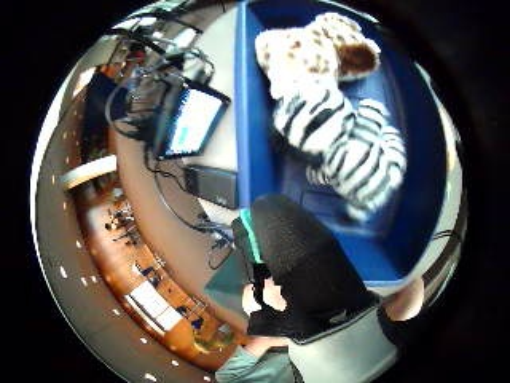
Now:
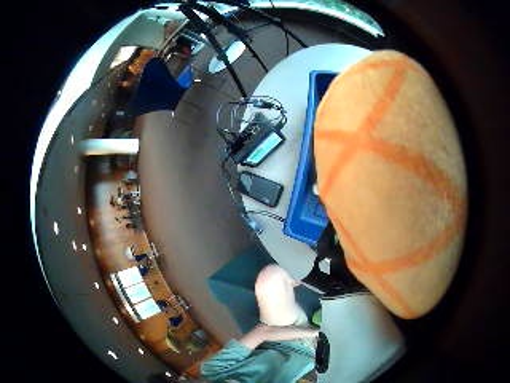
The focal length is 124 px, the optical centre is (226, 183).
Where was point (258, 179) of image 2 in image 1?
[208, 171]
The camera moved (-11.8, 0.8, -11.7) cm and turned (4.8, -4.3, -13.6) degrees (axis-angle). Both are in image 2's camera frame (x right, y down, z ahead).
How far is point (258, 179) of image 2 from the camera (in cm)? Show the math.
Match in image 1: (208, 171)
Lens distortion: small
With the camera's turn undone = (208, 171) rotated by (-4.8, 4.3, 13.6) degrees = (219, 179)
Parallax in x = 219 - 258 = -39 px
Pixels from centre = 219 - 226 = -7 px
Depth = (focal length * move right - pixels from centre * move ahead) / parallax = (124 * (-11.8) - (-7) * (-11.7)) / (-39) = (-1463.2 - 81.9) / (-39) = -1545.1 / (-39) = 39.6 cm
